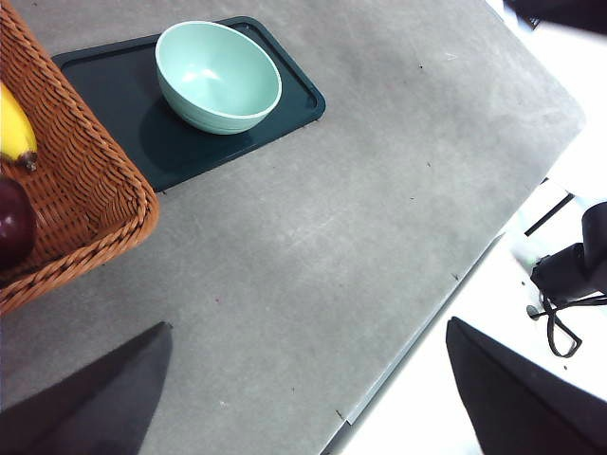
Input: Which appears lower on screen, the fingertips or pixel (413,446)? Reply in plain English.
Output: Pixel (413,446) is lower in the photo.
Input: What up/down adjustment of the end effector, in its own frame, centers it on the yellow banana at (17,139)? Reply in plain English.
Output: For the arm to point straight at the yellow banana at (17,139), its up/down shift in the tool frame is 0.022 m up.
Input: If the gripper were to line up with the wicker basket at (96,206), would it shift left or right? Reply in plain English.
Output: Horizontally, the wicker basket at (96,206) is offset from the gripper to the left.
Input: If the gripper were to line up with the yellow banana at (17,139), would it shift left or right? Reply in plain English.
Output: Horizontally, the yellow banana at (17,139) is offset from the gripper to the left.
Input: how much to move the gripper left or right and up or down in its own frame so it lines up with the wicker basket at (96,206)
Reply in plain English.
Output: To center the wicker basket at (96,206) on the tool axis, the gripper moves 0.168 m left and 0.031 m down.
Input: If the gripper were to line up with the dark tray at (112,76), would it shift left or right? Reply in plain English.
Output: Horizontally, the dark tray at (112,76) is offset from the gripper to the left.
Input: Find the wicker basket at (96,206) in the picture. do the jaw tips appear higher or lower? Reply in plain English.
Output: In the picture, the jaw tips appear lower than the wicker basket at (96,206).
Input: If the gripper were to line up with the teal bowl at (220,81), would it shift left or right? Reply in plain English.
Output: Horizontally, the teal bowl at (220,81) is offset from the gripper to the left.
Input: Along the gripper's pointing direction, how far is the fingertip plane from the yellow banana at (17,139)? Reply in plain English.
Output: Projected onto the approach axis, the distance from the fingertips to the yellow banana at (17,139) comes to 0.205 m.
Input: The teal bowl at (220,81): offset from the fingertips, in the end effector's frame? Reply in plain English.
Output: In the gripper frame, the offset from the fingertips to the teal bowl at (220,81) is 0.101 m left, 0.056 m up and 0.398 m forward.
